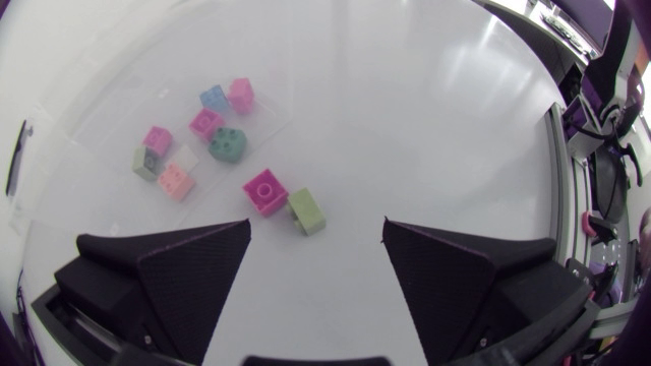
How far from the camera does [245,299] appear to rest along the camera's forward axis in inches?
6.96

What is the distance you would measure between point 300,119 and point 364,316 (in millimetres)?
216

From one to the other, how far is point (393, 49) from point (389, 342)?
1.269 ft

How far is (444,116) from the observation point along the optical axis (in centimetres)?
25.6

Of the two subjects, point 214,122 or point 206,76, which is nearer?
point 214,122

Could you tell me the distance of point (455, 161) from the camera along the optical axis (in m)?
0.23

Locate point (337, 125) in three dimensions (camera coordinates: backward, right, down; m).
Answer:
(-0.256, 0.024, -0.045)

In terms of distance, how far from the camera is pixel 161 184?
21.1cm

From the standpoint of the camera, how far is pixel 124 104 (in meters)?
0.32

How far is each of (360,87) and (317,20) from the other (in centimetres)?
20.4

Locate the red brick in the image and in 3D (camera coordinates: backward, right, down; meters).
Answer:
[265,191], at (-0.209, -0.046, 0.024)

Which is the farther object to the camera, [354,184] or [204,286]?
[354,184]

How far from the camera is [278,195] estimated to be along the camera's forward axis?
0.21 meters

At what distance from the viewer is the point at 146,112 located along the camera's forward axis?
0.30m

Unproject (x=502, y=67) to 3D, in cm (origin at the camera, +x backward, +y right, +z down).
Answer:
(-30.9, 36.5, -19.2)

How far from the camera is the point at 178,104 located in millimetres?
296

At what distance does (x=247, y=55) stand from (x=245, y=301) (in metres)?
0.34

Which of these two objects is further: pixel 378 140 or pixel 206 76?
pixel 206 76
